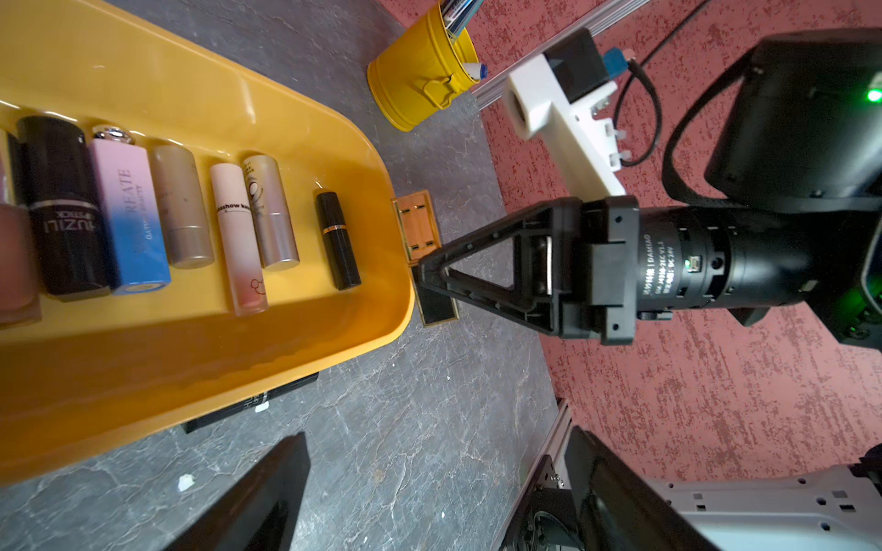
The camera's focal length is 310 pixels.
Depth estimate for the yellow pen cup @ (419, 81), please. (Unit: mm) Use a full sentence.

Relative to the camera, the yellow pen cup @ (419, 81) sits at a depth of 368 millimetres.

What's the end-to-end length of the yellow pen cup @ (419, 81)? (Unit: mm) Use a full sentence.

The real-world length of the yellow pen cup @ (419, 81) comes to approximately 148 millimetres.

